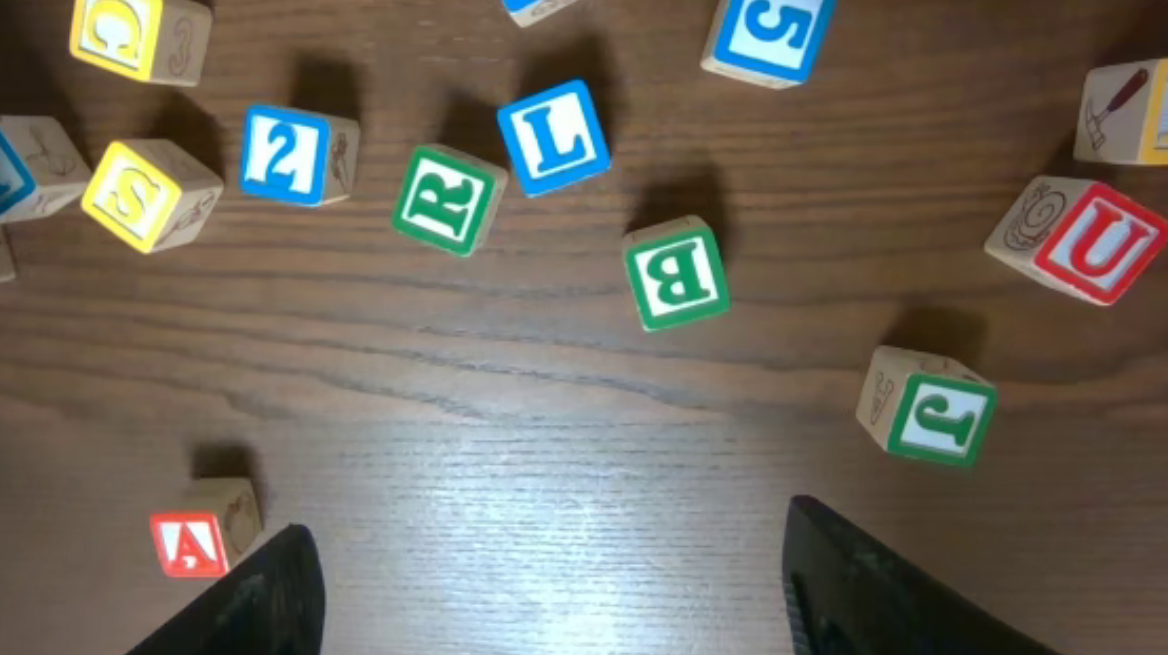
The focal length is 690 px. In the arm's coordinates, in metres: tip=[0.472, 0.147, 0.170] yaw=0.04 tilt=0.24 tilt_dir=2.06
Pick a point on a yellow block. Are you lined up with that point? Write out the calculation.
Yellow block: pixel (119, 5)
Spot straight below the gripper: (582, 312)
Offset right in the image ≈ -0.154 m
Offset up in the image ≈ 0.106 m
Image right, in the arm's axes = (cos(yaw), sin(yaw)) = (cos(0.04), sin(0.04)) = (0.999, 0.040)
Image up, in the arm's axes = (-sin(yaw), cos(yaw)) = (-0.040, 0.999)
Move = offset right × image right + offset up × image up = -0.154 × (0.999, 0.040) + 0.106 × (-0.040, 0.999) = (-0.158, 0.100) m
Goal = tip + move = (0.472, 0.147) + (-0.158, 0.100) = (0.314, 0.247) m
Distance to move = √((-0.158)² + 0.100²) = 0.187 m
Lined up (within 0.02 m)? 0.187 ≥ 0.02, so no
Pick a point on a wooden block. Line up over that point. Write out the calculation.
Wooden block: pixel (154, 192)
Spot straight below the gripper: (582, 312)
Offset right in the image ≈ -0.150 m
Offset up in the image ≈ 0.045 m
Image right, in the arm's axes = (cos(yaw), sin(yaw)) = (cos(0.04), sin(0.04)) = (0.999, 0.040)
Image up, in the arm's axes = (-sin(yaw), cos(yaw)) = (-0.040, 0.999)
Move = offset right × image right + offset up × image up = -0.150 × (0.999, 0.040) + 0.045 × (-0.040, 0.999) = (-0.152, 0.039) m
Goal = tip + move = (0.472, 0.147) + (-0.152, 0.039) = (0.320, 0.186) m
Distance to move = √((-0.152)² + 0.039²) = 0.157 m
Lined up to begin with (within 0.02 m)? 0.157 ≥ 0.02, so no
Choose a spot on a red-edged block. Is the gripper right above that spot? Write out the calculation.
Red-edged block: pixel (1112, 236)
Spot straight below the gripper: (582, 312)
Offset right in the image ≈ 0.165 m
Offset up in the image ≈ 0.035 m
Image right, in the arm's axes = (cos(yaw), sin(yaw)) = (cos(0.04), sin(0.04)) = (0.999, 0.040)
Image up, in the arm's axes = (-sin(yaw), cos(yaw)) = (-0.040, 0.999)
Move = offset right × image right + offset up × image up = 0.165 × (0.999, 0.040) + 0.035 × (-0.040, 0.999) = (0.163, 0.042) m
Goal = tip + move = (0.472, 0.147) + (0.163, 0.042) = (0.635, 0.189) m
Distance to move = √(0.163² + 0.042²) = 0.168 m
Lined up (within 0.02 m)? 0.168 ≥ 0.02, so no
